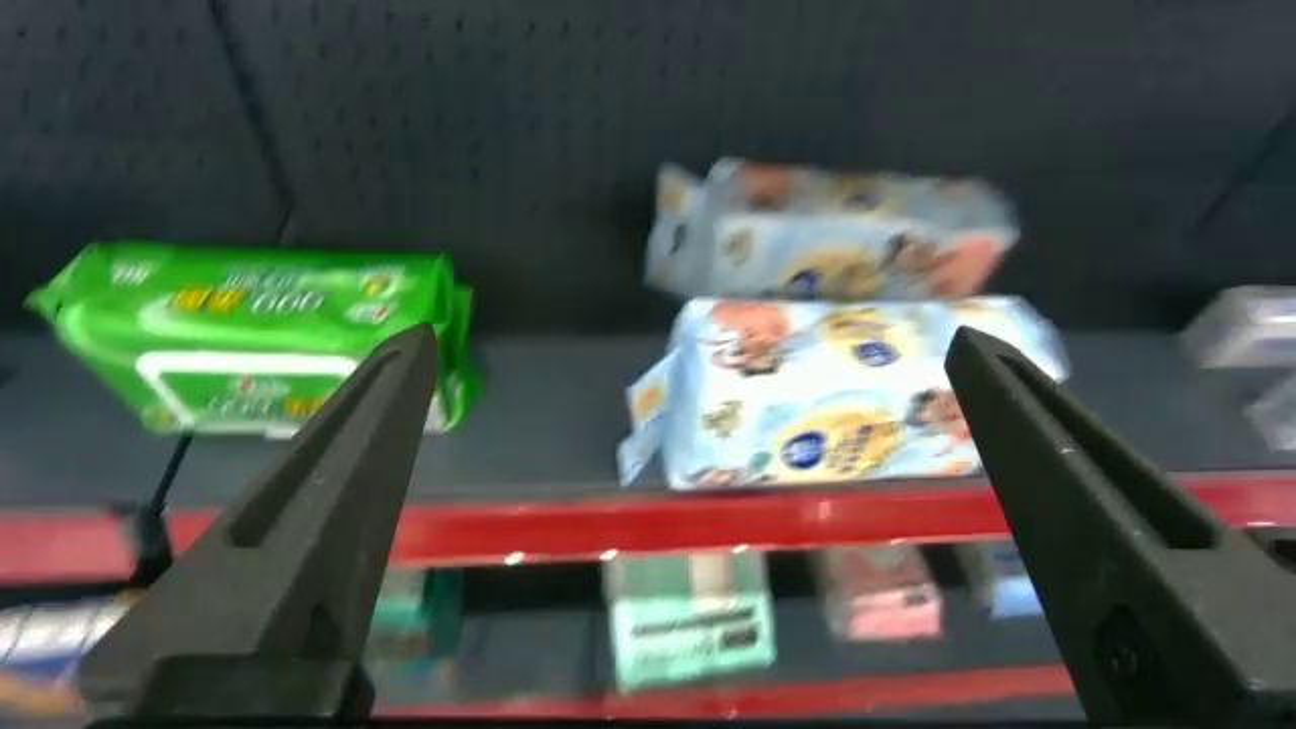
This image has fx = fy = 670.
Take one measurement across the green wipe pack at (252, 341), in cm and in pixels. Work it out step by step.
Physical size ≈ 10.6 cm
Endpoints: (249, 433), (256, 247)
Size in the image = √((256 − 249)² + (433 − 247)²) = 186 px
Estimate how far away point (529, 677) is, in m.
0.687
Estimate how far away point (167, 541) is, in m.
0.373
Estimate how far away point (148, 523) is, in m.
0.367
